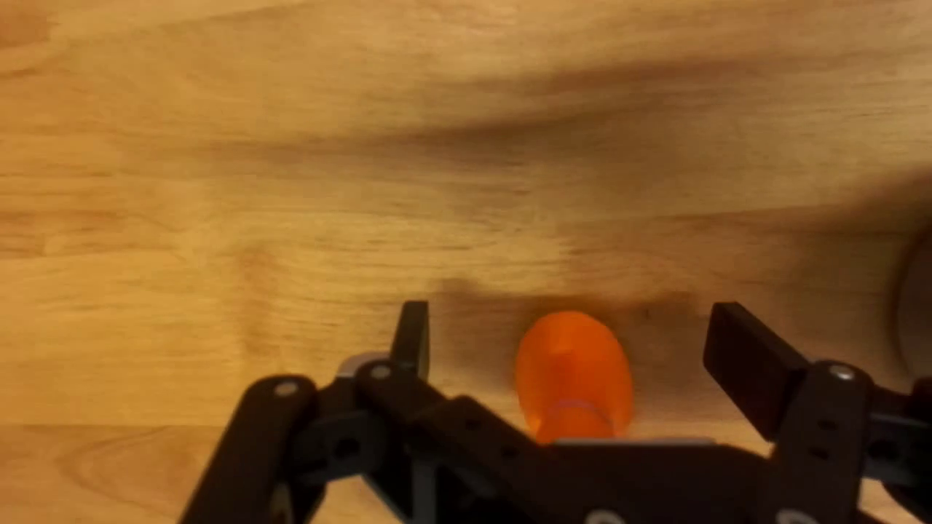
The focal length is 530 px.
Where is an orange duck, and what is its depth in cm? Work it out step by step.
Position in the image: (571, 364)
Edge pixels: (514, 379), (629, 371)
Size in pixels = sqrt((629 - 514)**2 + (379 - 371)**2) = 115 px
Real size ~ 3.6 cm
Depth = focal length * real size / size in pixels = 530 * 3.6 / 115 = 16.6 cm
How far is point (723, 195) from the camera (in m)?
0.16
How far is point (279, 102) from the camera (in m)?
0.17
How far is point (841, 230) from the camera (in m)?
0.16
